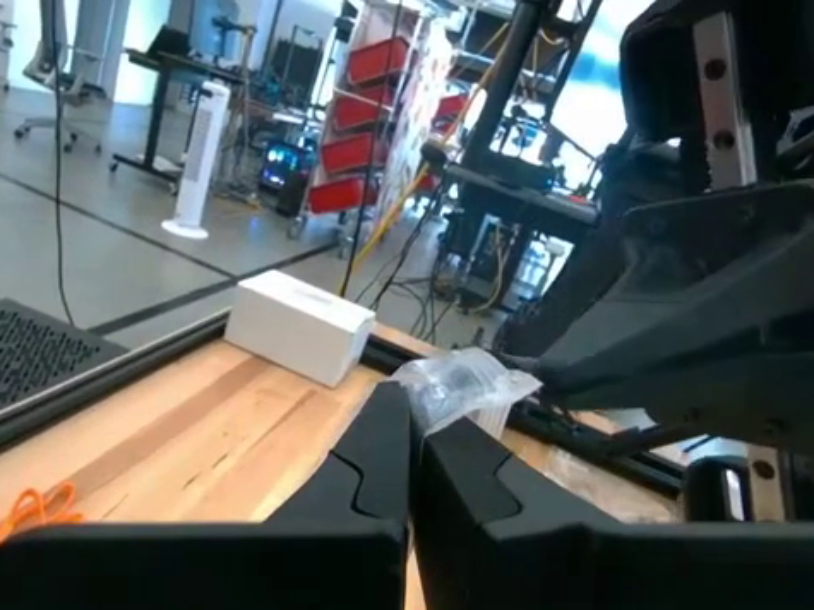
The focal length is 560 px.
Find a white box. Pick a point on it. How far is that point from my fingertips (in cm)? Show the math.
Where the fingertips would meet: pixel (403, 410), depth: about 11.0 cm
White box: pixel (300, 326), depth: about 66.7 cm
Forward = object depth - fingertip depth = 66.7 - 11.0 = 55.7 cm
Right of the fingertips: about -7.2 cm
Down from the fingertips: about -0.4 cm
Total distance = sqrt(forward^2 + right^2 + down^2) = sqrt(55.7^2 + (-7.2)^2 + (-0.4)^2) = 56.2 cm
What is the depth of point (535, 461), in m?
0.662
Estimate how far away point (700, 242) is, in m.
0.158
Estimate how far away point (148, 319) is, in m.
2.233
